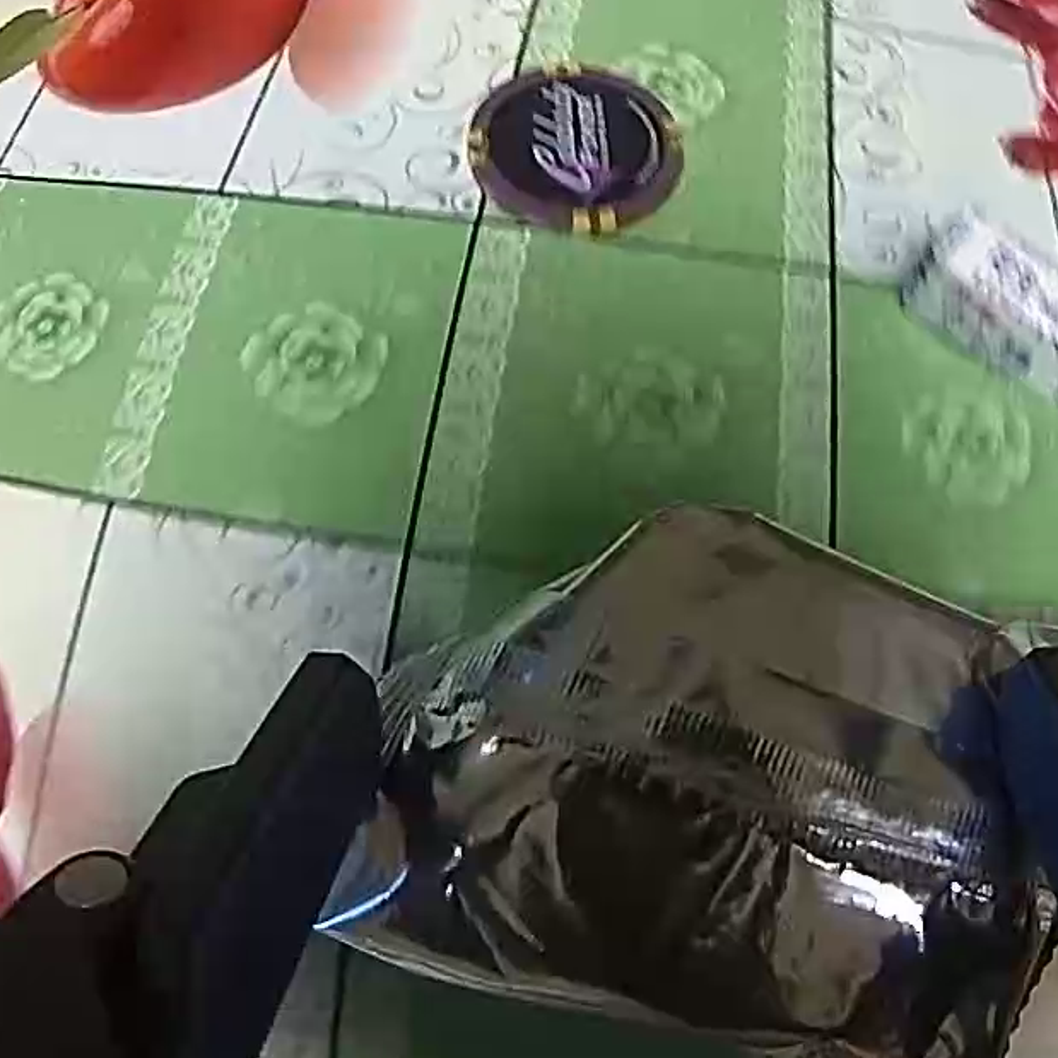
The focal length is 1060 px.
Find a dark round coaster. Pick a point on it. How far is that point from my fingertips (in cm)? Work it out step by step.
Where the fingertips would meet: at (685, 663), depth ≈ 13.1 cm
Dark round coaster: at (571, 149), depth ≈ 17.8 cm
Forward = object depth - fingertip depth = 17.8 - 13.1 = 4.7 cm
Right of the fingertips ≈ -2.0 cm
Down from the fingertips ≈ -7.6 cm
Straight-line distance = sqrt(forward^2 + right^2 + down^2) = sqrt(4.7^2 + (-2.0)^2 + (-7.6)^2) = 9.2 cm
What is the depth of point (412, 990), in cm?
11.4
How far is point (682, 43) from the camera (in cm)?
20.0
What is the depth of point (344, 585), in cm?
13.8
